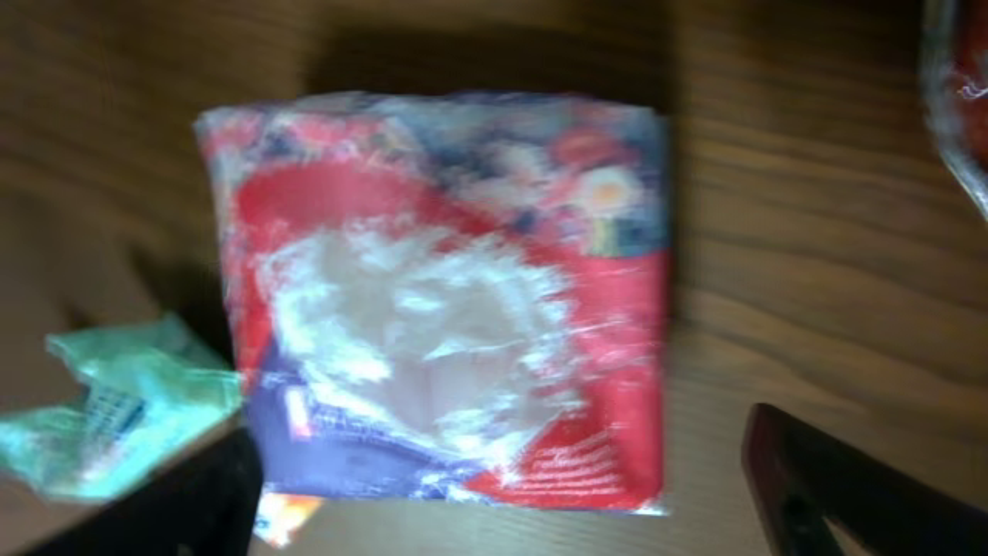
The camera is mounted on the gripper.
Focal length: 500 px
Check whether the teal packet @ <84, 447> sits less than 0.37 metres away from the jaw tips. yep
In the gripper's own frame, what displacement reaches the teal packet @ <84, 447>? left by 0.170 metres / down by 0.080 metres / forward by 0.086 metres
